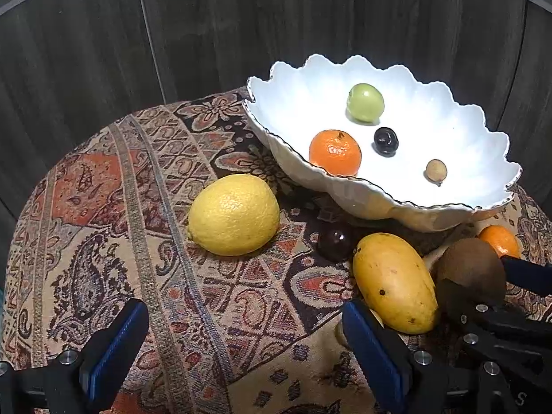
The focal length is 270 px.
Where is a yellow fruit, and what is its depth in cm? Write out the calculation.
Pixel: (235, 216)
Edge pixels: (188, 214), (279, 214)
Size in pixels = 279 − 188 = 91 px
Physical size ≈ 6.0 cm
Distance from the camera = focal length × physical size / size in pixels = 270 × 6.0 / 91 = 17.8 cm
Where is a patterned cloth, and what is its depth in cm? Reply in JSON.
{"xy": [242, 400], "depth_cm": 13.2}
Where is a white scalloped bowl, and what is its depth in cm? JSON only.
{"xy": [304, 101], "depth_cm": 30.0}
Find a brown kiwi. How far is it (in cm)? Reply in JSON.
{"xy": [471, 263], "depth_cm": 12.6}
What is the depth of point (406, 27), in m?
0.347
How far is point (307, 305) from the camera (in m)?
0.169
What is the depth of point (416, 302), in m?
0.133
